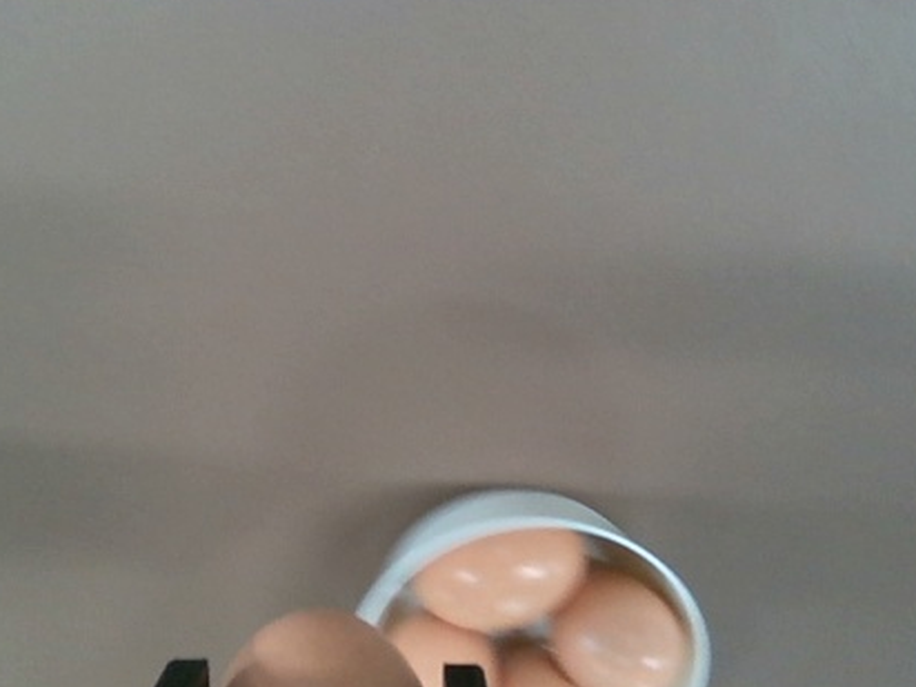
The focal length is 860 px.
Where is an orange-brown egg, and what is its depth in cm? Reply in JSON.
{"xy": [501, 581], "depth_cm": 28.6}
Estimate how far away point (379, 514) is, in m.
0.317
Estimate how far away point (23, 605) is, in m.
0.332
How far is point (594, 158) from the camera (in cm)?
27.2
